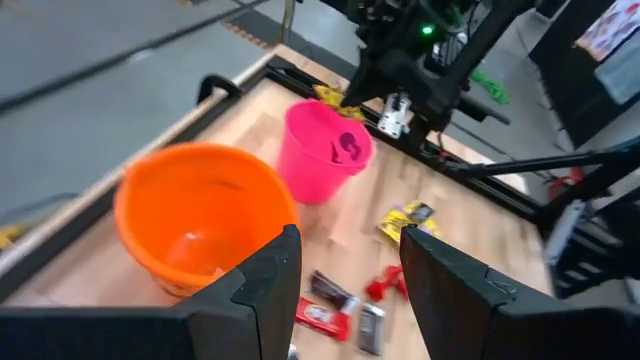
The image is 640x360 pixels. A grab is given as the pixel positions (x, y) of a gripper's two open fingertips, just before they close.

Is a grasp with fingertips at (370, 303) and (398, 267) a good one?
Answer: Yes

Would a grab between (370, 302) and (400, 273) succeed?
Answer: Yes

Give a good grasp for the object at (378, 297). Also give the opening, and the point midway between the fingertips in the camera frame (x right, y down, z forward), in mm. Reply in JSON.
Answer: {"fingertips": [[374, 272], [393, 294]], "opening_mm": 42, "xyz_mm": [93, 152, 490]}

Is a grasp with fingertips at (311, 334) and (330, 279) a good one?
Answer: Yes

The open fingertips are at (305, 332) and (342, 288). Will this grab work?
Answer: Yes

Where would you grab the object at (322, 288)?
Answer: [[301, 284], [360, 308]]

